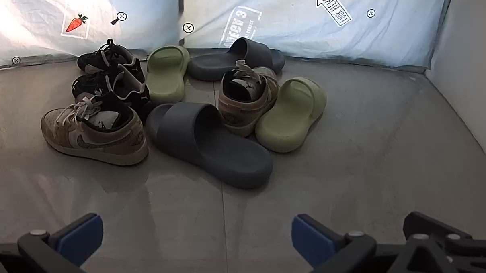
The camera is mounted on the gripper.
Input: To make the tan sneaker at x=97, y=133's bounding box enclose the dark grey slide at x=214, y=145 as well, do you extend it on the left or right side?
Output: Right.
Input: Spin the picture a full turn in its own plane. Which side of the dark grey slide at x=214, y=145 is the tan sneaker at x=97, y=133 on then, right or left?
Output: Left.
